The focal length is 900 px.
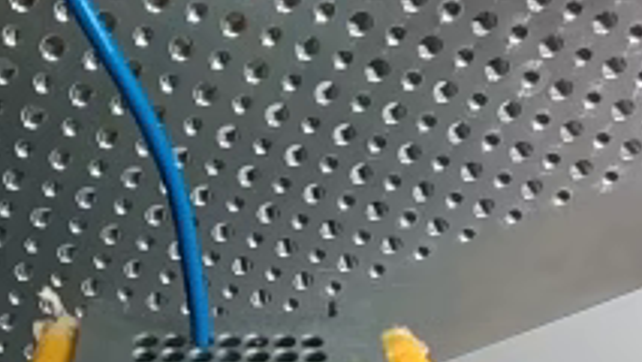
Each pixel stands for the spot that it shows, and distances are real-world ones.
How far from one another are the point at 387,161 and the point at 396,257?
0.049 m

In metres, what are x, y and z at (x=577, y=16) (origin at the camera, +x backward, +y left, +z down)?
(-0.342, -0.091, -0.059)

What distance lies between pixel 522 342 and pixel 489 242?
2.60 inches

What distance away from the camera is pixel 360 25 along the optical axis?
331mm

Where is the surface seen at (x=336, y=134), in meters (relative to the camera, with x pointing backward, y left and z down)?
(-0.354, -0.006, -0.018)

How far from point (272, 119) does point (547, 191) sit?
12.0 centimetres

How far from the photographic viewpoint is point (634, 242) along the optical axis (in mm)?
409

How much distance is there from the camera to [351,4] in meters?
0.322

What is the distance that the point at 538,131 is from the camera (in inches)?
14.42

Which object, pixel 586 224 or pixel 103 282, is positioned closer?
pixel 103 282

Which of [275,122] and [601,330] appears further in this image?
[601,330]

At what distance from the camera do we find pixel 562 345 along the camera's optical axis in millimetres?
438

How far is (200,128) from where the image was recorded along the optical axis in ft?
1.104

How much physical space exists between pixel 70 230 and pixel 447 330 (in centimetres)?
17.7

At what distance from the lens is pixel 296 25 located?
1.055ft

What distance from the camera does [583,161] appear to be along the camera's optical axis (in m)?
0.384

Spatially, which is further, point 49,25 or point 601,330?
point 601,330

